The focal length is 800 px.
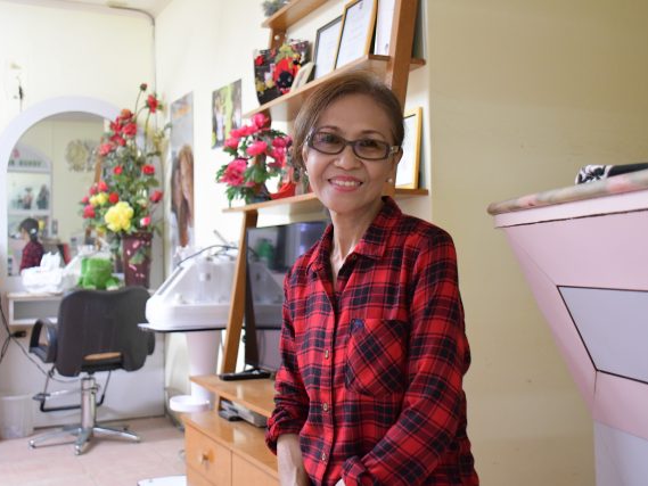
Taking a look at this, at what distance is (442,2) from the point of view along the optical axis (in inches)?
95.3

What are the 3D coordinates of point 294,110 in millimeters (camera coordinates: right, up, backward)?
(-113, 505, -3060)

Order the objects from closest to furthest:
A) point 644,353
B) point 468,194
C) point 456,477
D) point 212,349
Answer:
point 456,477 < point 644,353 < point 468,194 < point 212,349

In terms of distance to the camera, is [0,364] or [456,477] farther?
[0,364]

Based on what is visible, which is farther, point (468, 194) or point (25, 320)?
point (25, 320)

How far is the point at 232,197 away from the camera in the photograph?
321cm

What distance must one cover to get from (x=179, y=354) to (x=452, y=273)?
4.15 meters

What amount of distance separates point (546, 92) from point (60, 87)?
3923mm

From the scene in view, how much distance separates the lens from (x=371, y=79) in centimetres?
142

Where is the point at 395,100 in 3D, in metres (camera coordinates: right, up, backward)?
(0.13, 0.25, -1.42)

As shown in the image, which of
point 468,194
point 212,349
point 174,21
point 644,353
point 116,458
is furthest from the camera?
point 174,21

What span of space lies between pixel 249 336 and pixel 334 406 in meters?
1.95

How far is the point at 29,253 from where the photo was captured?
5351 mm

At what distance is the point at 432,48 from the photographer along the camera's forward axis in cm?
241

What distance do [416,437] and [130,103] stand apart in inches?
194

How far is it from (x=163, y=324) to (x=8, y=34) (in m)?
2.85

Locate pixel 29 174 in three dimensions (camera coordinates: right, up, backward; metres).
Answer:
(-1.99, 0.46, -5.40)

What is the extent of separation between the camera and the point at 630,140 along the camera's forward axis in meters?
2.67

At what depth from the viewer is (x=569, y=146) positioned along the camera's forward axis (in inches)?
102

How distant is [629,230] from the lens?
138cm

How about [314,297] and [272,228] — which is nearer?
[314,297]

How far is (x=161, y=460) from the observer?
437 centimetres

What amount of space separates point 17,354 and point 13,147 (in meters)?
1.37
